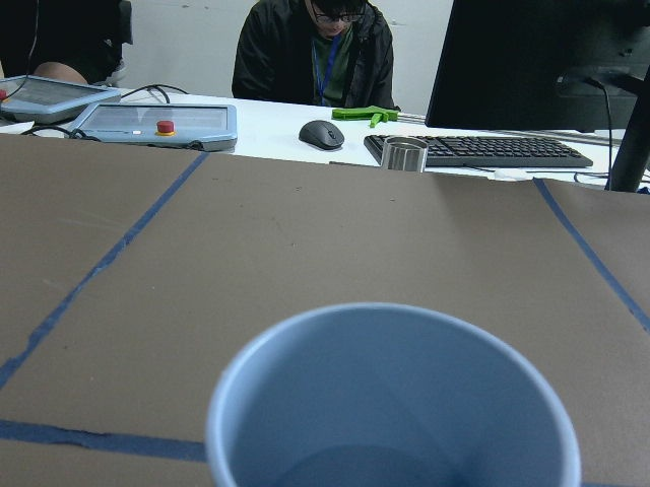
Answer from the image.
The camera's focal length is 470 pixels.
### How far away from the viewer does the spot at pixel <522, 85> sit (inches)?
24.1 inches

### Next: the spot at pixel <571, 19> or the spot at pixel <254, 222>, which is closer to the camera?
the spot at pixel <254, 222>

### Which is at a greater distance from the camera, the spot at pixel <375, 472> or the spot at pixel <252, 169>?
the spot at pixel <252, 169>

### Less than 34 inches from the camera: is that where the spot at pixel <208, 250> is? Write 1 for yes and 0 for no.
1

